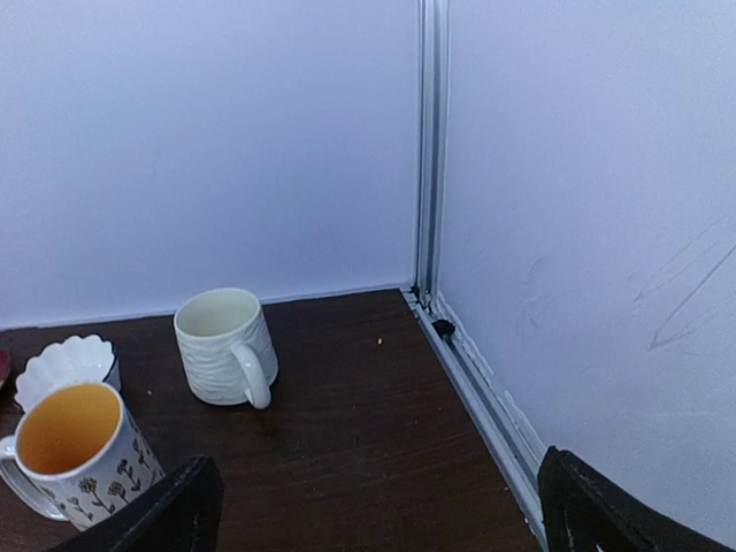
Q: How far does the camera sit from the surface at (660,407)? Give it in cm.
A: ~20 cm
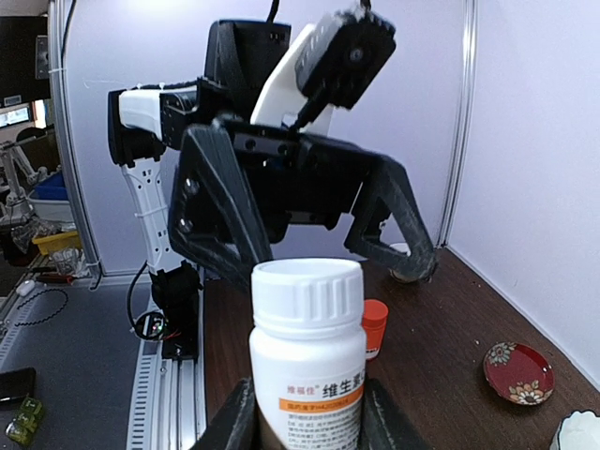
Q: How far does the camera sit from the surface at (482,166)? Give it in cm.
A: ~77 cm
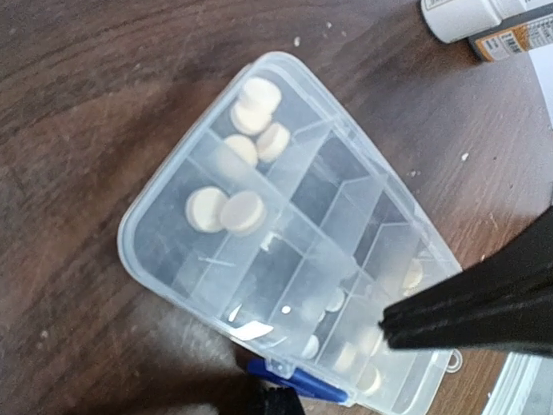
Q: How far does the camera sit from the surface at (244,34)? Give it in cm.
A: ~10 cm
